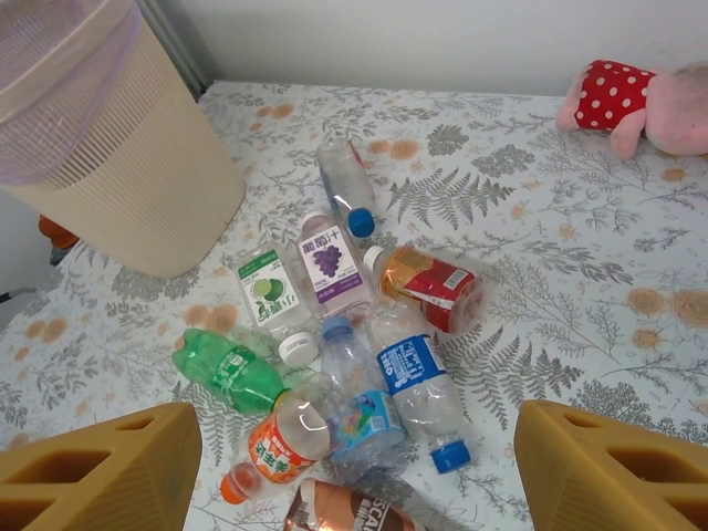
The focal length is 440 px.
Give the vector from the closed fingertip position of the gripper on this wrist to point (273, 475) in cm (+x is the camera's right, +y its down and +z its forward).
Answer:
(-6.9, 14.2, 26.9)

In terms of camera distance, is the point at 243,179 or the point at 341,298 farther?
the point at 243,179

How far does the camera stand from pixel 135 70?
0.45m

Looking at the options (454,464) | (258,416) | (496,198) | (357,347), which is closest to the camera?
(454,464)

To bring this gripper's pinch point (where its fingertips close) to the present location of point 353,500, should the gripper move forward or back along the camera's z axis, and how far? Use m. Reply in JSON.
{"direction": "forward", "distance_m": 0.249}

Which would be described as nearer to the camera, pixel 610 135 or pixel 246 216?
pixel 610 135

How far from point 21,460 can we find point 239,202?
60.9cm

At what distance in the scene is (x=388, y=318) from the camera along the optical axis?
423mm

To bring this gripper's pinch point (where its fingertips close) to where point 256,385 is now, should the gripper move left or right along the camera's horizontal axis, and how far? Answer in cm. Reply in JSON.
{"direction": "left", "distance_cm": 9.8}

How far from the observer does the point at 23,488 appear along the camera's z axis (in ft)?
0.20

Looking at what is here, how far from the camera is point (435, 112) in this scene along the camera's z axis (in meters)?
0.64

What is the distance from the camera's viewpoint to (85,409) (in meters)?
0.54

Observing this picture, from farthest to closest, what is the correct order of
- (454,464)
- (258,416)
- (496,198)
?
(496,198), (258,416), (454,464)

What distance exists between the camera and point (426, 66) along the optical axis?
0.70m

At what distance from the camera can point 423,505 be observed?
373 mm

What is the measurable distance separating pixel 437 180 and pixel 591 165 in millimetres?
181

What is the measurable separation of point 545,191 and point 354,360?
0.30m

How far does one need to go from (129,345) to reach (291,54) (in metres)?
0.58

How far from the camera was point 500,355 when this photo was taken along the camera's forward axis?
0.42 metres

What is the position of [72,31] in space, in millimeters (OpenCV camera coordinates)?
(-259, -214, 396)

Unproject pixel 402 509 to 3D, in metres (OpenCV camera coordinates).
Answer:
(0.041, 0.213, 0.377)

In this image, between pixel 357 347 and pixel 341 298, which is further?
pixel 341 298

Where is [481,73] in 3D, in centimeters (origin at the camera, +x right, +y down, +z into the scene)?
(19.3, -29.1, 66.1)

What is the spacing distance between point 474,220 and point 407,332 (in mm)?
186

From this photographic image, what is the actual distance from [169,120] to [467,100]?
409mm

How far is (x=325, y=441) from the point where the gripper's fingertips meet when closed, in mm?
278

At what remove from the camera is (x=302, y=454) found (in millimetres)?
350
